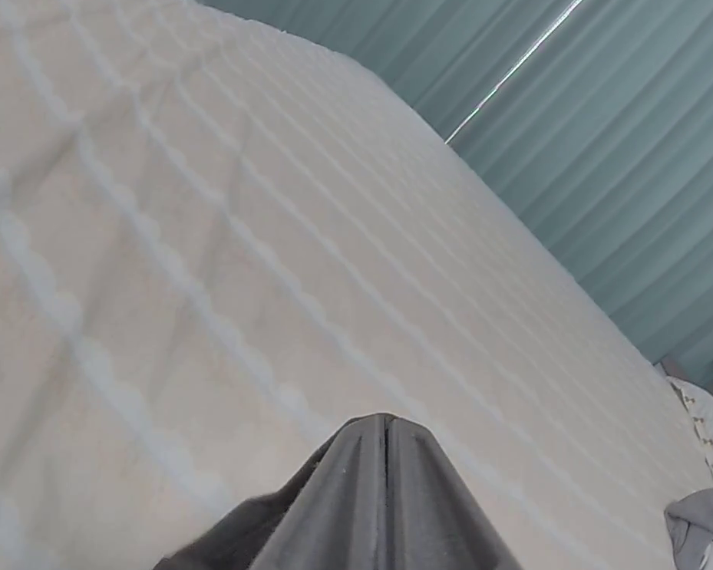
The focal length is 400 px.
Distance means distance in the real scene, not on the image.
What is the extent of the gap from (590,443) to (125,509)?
532 millimetres

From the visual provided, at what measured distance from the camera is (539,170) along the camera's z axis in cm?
139.4

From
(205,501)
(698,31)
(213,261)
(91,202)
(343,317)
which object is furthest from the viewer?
(698,31)

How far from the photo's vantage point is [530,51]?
123.6cm

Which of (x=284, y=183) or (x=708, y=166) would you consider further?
(x=708, y=166)

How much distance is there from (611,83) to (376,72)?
3.067ft

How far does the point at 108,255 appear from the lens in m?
0.208

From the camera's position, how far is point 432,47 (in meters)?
1.372

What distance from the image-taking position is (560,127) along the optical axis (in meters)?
1.303

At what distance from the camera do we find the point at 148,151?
10.95 inches

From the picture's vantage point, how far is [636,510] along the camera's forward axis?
427mm

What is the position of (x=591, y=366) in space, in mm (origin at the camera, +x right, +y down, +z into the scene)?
(440, 166, 684)

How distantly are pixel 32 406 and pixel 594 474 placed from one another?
0.534m

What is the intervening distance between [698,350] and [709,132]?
0.926 m

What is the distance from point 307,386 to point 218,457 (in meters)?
0.079

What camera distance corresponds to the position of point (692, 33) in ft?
3.145

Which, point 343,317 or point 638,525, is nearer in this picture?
point 343,317

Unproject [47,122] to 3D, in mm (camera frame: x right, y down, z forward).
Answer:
(-215, -103, 220)

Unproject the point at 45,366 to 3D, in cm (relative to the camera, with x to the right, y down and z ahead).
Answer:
(-13.9, 4.0, 15.4)

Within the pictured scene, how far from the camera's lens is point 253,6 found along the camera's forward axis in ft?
5.216

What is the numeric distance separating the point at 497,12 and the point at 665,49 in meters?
0.653

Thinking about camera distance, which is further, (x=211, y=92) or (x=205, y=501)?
(x=211, y=92)

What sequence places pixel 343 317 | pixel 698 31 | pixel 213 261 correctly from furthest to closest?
pixel 698 31 → pixel 343 317 → pixel 213 261
